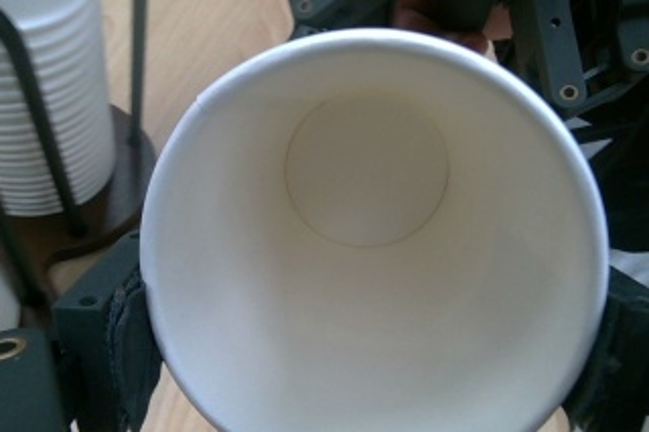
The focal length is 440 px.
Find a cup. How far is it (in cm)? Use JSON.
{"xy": [370, 252], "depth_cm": 12.5}
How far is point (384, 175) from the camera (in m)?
0.12
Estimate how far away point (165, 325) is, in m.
0.08
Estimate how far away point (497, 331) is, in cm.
8.4
